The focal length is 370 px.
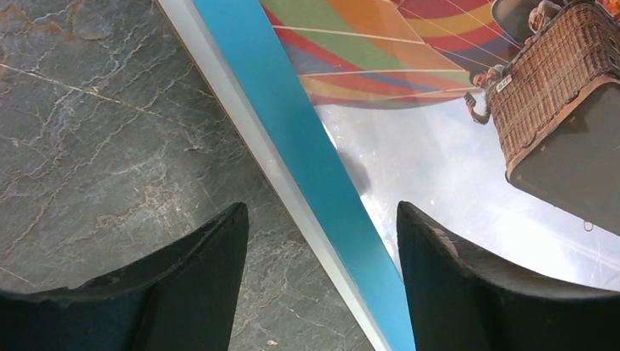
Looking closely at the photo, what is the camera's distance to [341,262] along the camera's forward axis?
0.18 metres

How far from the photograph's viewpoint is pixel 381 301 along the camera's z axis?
0.19 meters

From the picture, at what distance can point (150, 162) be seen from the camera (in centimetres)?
15.8

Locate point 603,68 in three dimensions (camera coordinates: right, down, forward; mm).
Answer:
(150, -54, 177)

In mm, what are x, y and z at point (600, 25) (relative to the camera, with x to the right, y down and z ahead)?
(144, -74, 171)

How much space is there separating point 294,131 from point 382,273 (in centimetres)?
8.4

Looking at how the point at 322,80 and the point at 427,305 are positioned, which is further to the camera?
the point at 322,80

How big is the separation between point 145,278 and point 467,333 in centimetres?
6.8

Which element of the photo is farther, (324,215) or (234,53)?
(324,215)

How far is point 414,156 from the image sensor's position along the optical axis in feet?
0.56

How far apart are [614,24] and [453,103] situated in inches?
3.67

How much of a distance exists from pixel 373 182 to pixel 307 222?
0.04m

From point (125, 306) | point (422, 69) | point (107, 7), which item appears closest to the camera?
point (125, 306)

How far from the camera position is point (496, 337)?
0.202 feet

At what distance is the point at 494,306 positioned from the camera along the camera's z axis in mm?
62

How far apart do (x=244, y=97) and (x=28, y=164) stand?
3.56 inches

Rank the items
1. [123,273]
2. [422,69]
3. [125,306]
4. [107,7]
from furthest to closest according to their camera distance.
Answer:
[422,69] > [107,7] > [123,273] > [125,306]

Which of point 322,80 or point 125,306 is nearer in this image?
point 125,306

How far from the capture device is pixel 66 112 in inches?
5.81

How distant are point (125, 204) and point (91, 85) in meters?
0.05

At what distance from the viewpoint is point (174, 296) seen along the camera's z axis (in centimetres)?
7.9

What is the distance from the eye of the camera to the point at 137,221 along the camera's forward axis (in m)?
0.16

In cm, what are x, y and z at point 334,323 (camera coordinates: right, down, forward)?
(1.3, 7.8, 19.3)
